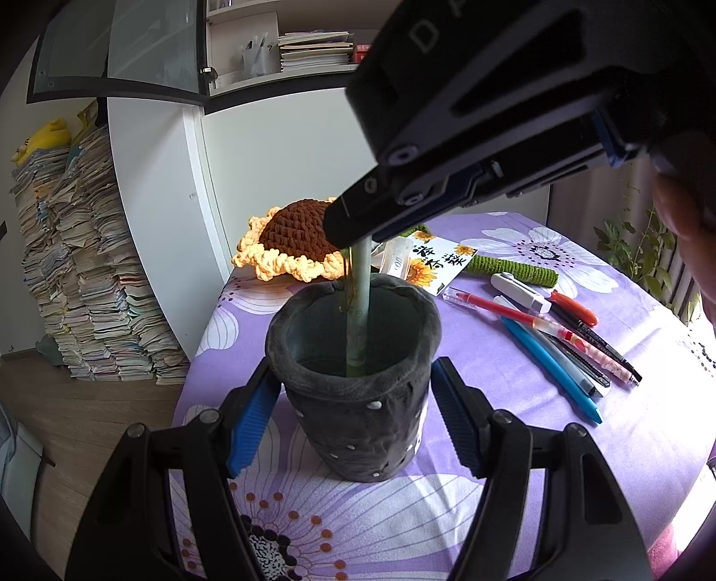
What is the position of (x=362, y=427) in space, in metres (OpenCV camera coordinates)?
(0.001, 0.049, 0.090)

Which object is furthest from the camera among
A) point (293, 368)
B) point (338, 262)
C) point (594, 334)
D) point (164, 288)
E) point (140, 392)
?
point (140, 392)

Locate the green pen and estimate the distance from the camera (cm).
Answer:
[360,313], 11.3 cm

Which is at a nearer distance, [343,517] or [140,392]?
[343,517]

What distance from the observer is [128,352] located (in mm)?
764

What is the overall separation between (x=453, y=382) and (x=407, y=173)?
74 mm

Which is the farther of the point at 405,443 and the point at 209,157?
the point at 209,157

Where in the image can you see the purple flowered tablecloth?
(573,491)

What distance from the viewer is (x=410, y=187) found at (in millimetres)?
65

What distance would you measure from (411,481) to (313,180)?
0.639 m

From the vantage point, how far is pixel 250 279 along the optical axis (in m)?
0.356

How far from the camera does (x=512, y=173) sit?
8.5 centimetres

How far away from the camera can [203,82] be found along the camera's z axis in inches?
16.90

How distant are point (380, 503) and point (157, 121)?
74.0cm

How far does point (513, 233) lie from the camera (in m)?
0.424

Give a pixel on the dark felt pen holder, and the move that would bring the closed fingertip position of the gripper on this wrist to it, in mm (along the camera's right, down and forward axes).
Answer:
(358,380), offset (0, -8, -49)

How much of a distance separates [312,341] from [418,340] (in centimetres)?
5.4

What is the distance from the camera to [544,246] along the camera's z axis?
1.215ft

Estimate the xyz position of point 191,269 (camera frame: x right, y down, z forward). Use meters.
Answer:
(-0.425, -0.057, 0.601)

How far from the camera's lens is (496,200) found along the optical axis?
744 millimetres
